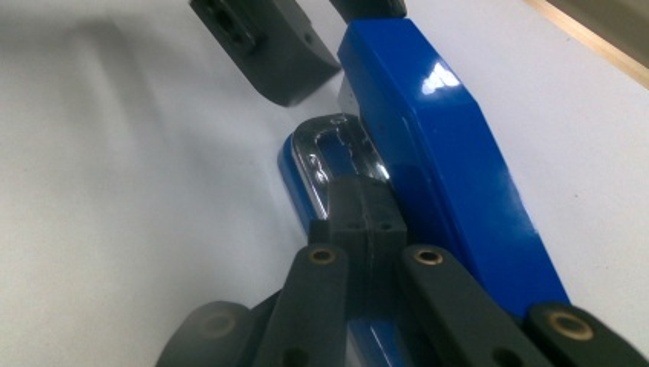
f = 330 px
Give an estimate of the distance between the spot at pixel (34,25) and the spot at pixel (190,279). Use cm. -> Roughly 16.4 centimetres in a straight line.
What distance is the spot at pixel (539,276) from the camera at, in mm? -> Roughly 74 millimetres from the viewpoint.
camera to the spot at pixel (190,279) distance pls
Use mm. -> It's 105 millimetres away.
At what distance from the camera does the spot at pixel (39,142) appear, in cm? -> The camera is 12.6 centimetres from the spot at pixel (39,142).
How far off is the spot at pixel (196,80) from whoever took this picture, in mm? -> Depth: 161 millimetres.
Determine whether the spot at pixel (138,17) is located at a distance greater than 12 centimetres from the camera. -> yes
